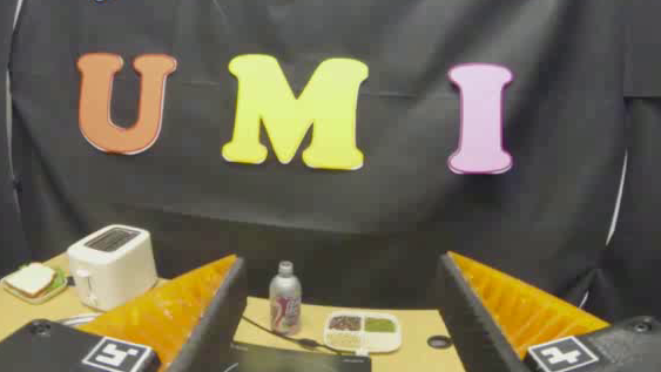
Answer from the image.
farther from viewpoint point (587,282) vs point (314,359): point (587,282)
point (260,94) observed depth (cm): 90.4
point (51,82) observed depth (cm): 89.7
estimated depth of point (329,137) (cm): 90.3
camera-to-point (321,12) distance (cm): 86.1
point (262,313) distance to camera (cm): 81.4
